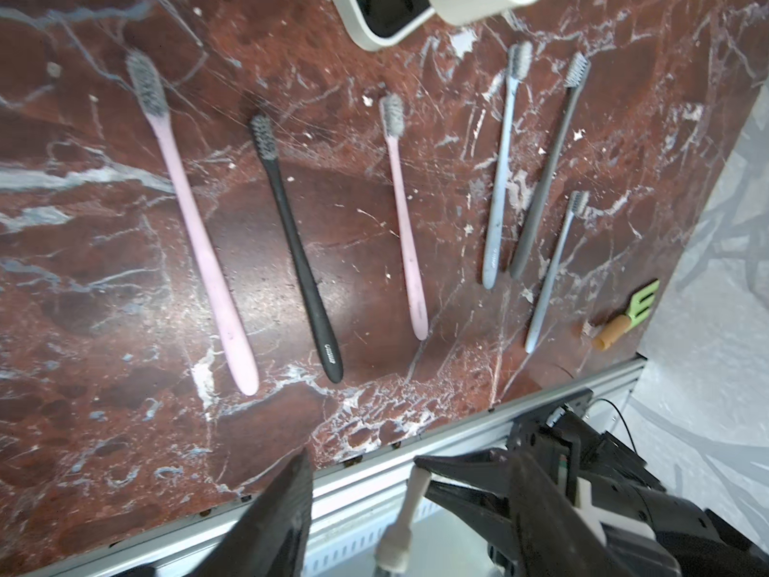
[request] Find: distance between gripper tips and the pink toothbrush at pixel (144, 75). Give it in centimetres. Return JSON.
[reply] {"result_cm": 18.8}
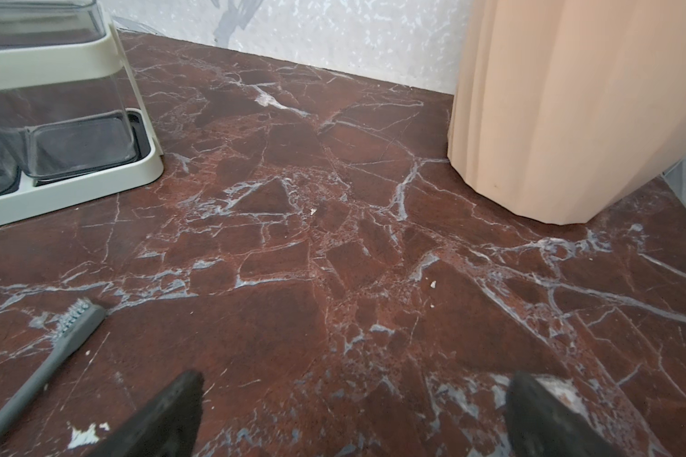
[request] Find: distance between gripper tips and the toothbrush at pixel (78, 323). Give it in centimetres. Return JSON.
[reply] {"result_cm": 15.8}
